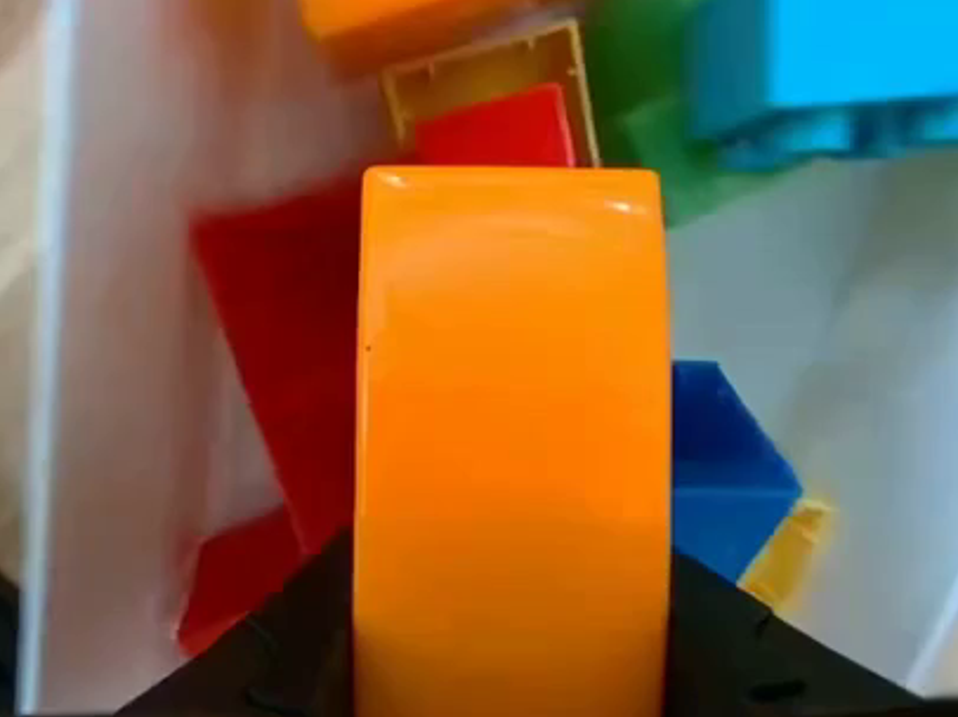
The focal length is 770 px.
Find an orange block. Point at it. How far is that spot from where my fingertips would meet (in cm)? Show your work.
Where the fingertips would meet: at (474, 553), depth ≈ 11.0 cm
Orange block: at (510, 390), depth ≈ 7.2 cm
Ahead = object depth - fingertip depth = 7.2 - 11.0 = -3.8 cm
Right of the fingertips ≈ 0.0 cm
Down from the fingertips ≈ -2.2 cm
Total distance = √(ahead² + right² + down²) = √((-3.8)² + 0.0² + (-2.2)²) = 4.4 cm
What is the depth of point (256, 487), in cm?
16.6
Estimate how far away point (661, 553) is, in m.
0.072
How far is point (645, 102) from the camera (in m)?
0.114
